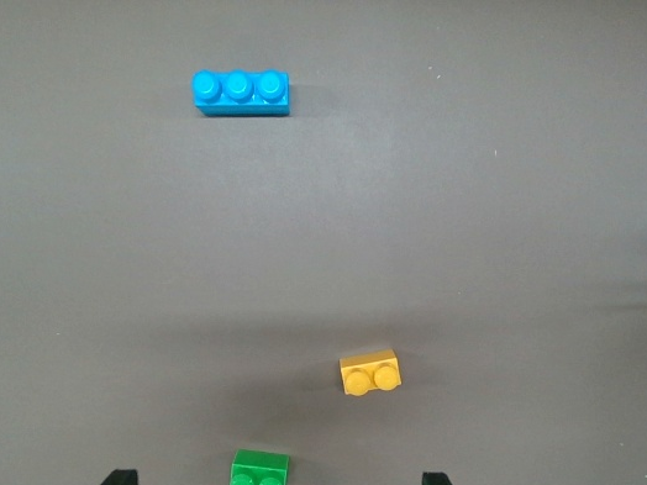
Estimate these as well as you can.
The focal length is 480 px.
**Question:** In which direction, rightward or leftward from the camera, would a sideways sweep of the blue three-stud brick @ <222, 93> bring it into contact with the yellow block @ <367, 370>?
**Answer:** Rightward.

**Question:** Using top-left origin pixel coordinates, which of the green brick @ <257, 469> or the yellow block @ <367, 370> has the maximum vertical coordinate?
**Answer:** The green brick.

**Question:** If the yellow block @ <367, 370> slid into the blue three-stud brick @ <222, 93>, which way would the blue three-stud brick @ <222, 93> get knocked from the camera's view, right or left?
**Answer:** Left.

**Question:** In the camera image, with column numbers increasing leftward, does the green brick @ <257, 469> have a smaller or larger column number than the gripper?
**Answer:** Larger.

